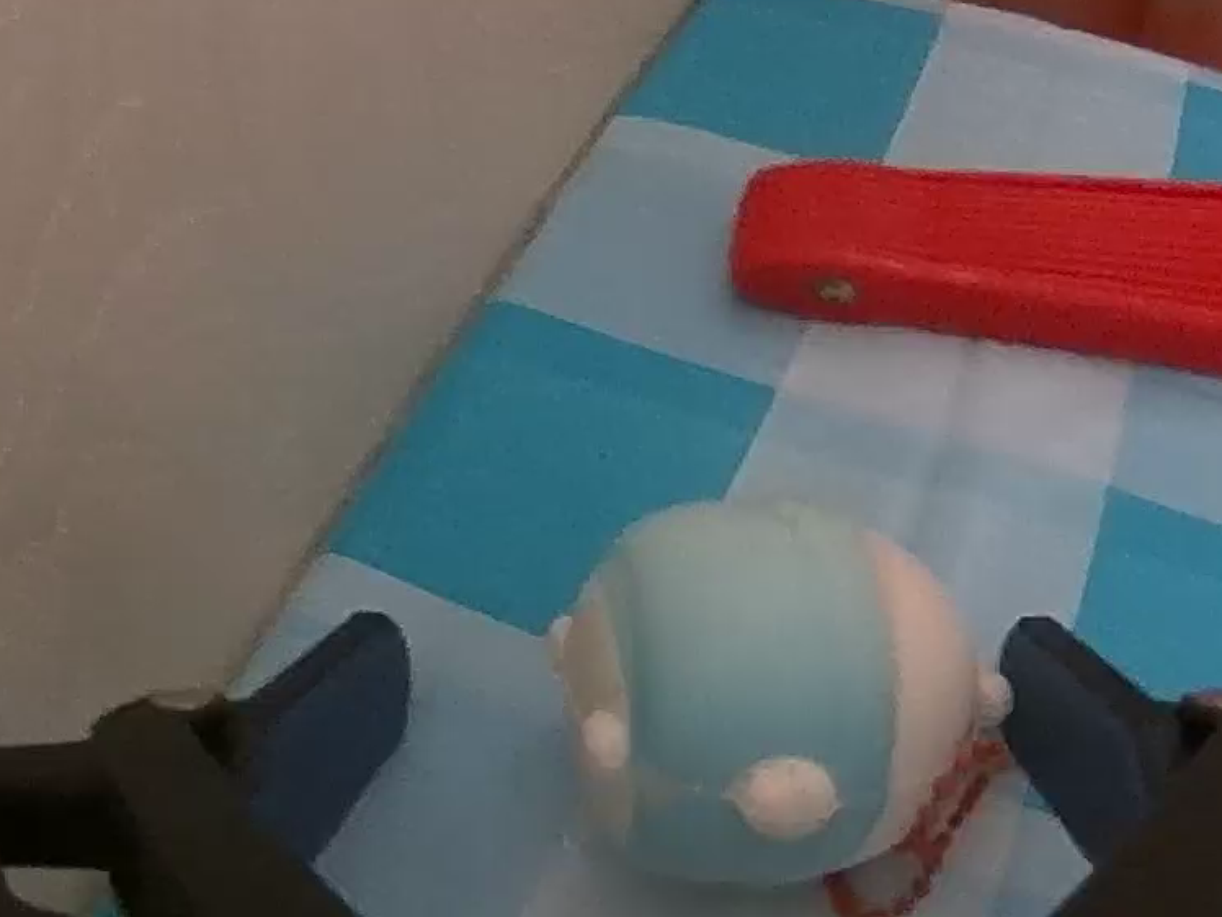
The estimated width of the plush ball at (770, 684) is 4.4 cm.
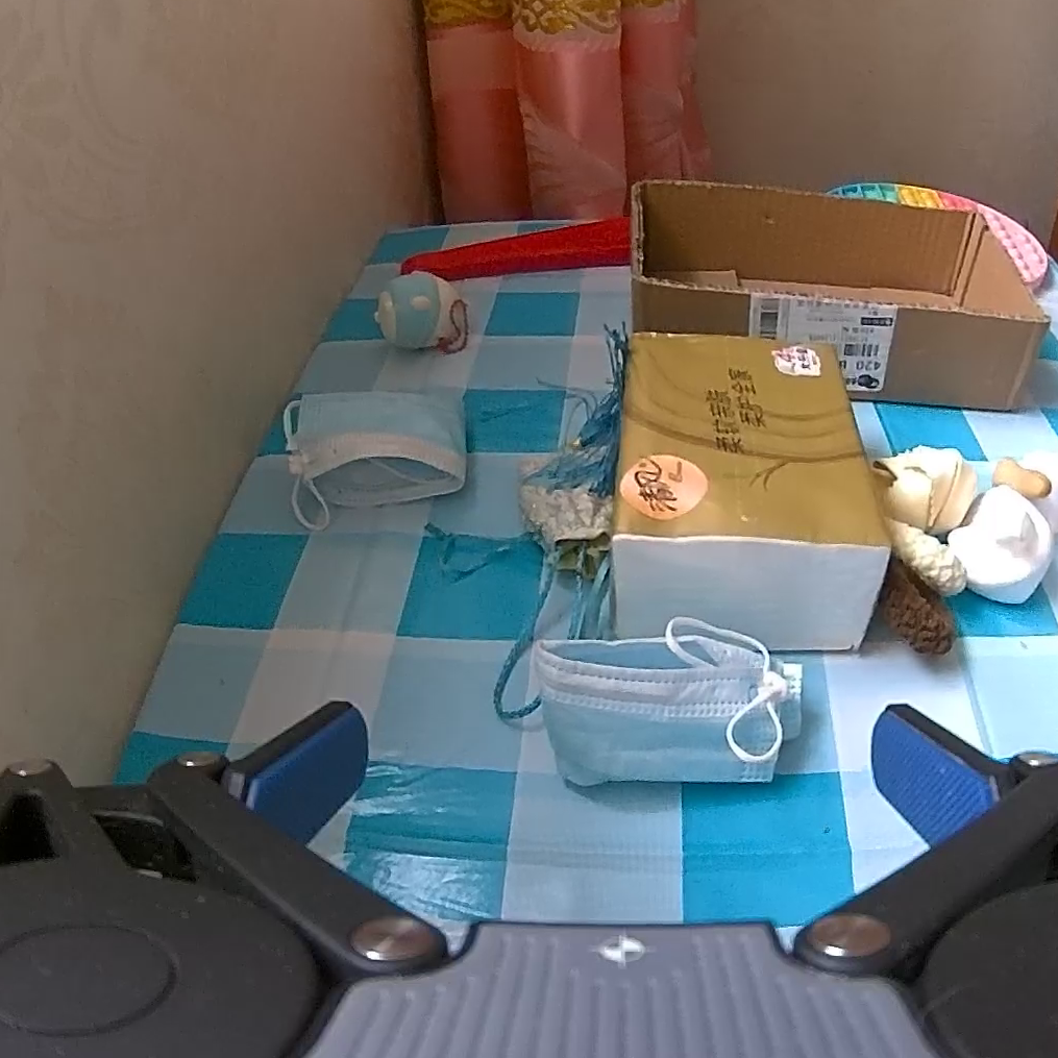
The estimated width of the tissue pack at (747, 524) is 9.1 cm.
